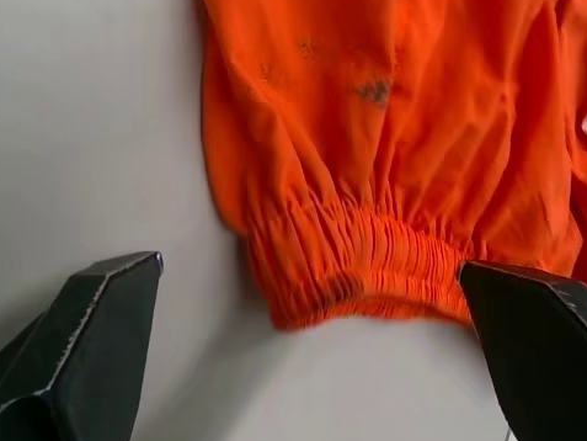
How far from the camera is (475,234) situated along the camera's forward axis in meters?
0.192

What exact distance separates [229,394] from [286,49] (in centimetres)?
9.2

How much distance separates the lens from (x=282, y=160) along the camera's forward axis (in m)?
0.115

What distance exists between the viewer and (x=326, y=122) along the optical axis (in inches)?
4.96

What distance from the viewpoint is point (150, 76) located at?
109mm

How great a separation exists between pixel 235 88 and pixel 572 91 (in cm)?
19.9

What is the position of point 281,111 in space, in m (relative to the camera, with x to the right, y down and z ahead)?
(-0.003, -0.026, 0.118)

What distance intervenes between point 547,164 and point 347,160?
0.107m

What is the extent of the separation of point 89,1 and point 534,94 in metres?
0.166

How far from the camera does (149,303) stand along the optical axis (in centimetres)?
9.0

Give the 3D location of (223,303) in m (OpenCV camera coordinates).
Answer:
(-0.019, 0.022, 0.129)

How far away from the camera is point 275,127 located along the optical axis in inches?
4.44

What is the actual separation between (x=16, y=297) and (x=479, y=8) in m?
0.161

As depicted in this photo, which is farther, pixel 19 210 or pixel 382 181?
pixel 382 181

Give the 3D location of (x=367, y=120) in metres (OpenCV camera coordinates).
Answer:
(0.019, -0.026, 0.125)

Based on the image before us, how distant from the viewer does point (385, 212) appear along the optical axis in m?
0.151

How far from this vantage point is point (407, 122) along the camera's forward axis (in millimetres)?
151

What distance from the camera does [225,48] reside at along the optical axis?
4.19 inches

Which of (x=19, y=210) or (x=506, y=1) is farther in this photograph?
(x=506, y=1)

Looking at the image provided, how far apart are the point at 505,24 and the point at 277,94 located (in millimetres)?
96

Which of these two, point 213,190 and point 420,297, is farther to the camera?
point 420,297
